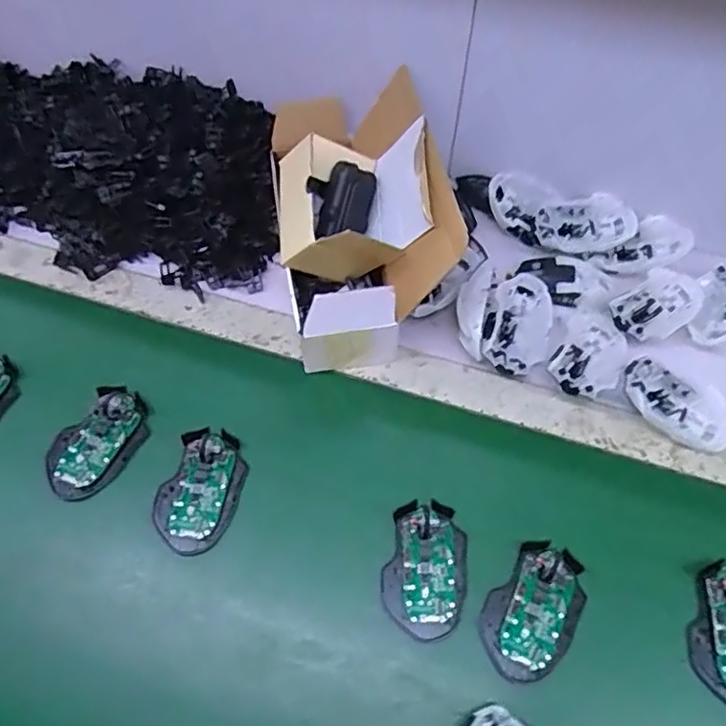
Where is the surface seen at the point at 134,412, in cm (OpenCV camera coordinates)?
(-22.7, 4.9, 60.3)

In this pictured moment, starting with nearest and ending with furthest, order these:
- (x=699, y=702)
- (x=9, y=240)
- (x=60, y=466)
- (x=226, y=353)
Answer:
(x=699, y=702) < (x=60, y=466) < (x=226, y=353) < (x=9, y=240)

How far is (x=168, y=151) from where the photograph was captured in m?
0.684

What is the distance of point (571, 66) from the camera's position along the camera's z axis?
2.310ft

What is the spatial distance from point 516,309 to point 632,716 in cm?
38.9

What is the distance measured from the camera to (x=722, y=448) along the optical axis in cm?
58.9

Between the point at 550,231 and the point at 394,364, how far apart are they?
244 millimetres

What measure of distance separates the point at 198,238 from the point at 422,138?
10.62 inches

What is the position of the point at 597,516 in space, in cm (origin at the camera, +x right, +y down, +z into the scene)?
(21.6, 14.2, 55.5)

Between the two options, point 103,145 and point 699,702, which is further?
point 103,145

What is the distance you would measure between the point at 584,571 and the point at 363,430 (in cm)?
24.0

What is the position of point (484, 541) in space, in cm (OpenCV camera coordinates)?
(11.0, 16.3, 54.9)

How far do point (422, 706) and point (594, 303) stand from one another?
1.432 ft

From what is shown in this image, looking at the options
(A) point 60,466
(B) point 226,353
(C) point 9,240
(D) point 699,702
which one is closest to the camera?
(D) point 699,702

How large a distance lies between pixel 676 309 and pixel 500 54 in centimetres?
34.6

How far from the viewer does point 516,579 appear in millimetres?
530

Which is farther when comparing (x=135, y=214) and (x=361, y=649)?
(x=135, y=214)

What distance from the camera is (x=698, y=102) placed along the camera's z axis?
2.364 ft

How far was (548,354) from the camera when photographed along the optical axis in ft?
2.118

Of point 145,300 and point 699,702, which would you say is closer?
point 699,702

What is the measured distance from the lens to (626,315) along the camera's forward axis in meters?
0.644

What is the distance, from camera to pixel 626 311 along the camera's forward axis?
25.46 inches

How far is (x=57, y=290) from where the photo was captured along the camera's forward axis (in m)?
0.691
